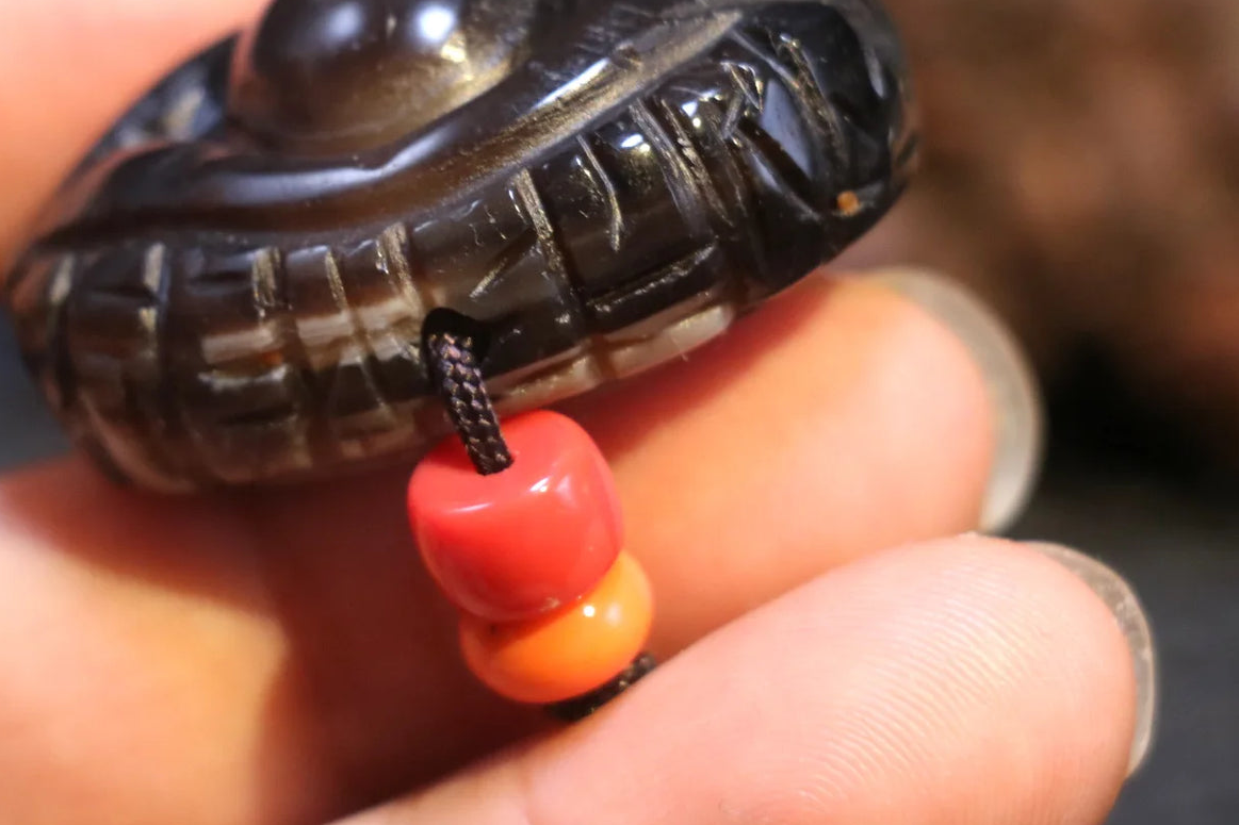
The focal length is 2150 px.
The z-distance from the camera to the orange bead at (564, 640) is 0.09 metres.
